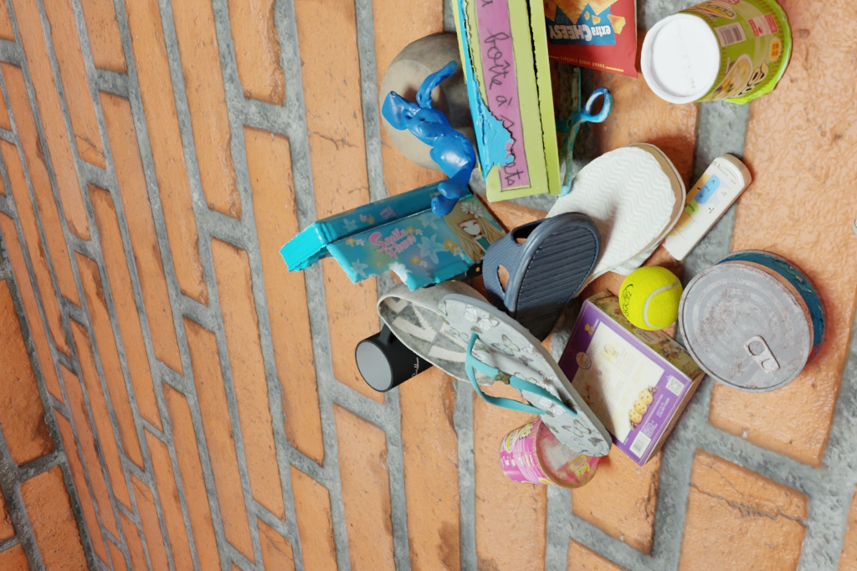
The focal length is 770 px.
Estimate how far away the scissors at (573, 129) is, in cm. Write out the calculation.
Edge pixels: (578, 67), (559, 196)
Real size parallel to the image plane ≈ 13.1 cm
Size in pixels = sqrt((578 - 559)^2 + (196 - 67)^2) = 130 px
Depth = focal length * real size / size in pixels = 770 * 13.1 / 130 = 77.6 cm
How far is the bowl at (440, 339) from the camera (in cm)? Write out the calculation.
Edge pixels: (377, 305), (468, 333)
Real size parallel to the image plane ≈ 12.1 cm
Size in pixels = sqrt((468 - 377)^2 + (333 - 305)^2) = 95 px
Depth = focal length * real size / size in pixels = 770 * 12.1 / 95 = 98.1 cm
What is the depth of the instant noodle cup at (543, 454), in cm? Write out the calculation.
Edge pixels: (499, 457), (599, 457)
Real size parallel to the image plane ≈ 12.5 cm
Size in pixels = 599 - 499 = 100 px
Depth = focal length * real size / size in pixels = 770 * 12.5 / 100 = 96.2 cm
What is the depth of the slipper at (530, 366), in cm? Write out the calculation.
Edge pixels: (439, 306), (611, 443)
Real size parallel to the image plane ≈ 23.5 cm
Size in pixels = sqrt((611 - 439)^2 + (443 - 306)^2) = 220 px
Depth = focal length * real size / size in pixels = 770 * 23.5 / 220 = 82.2 cm
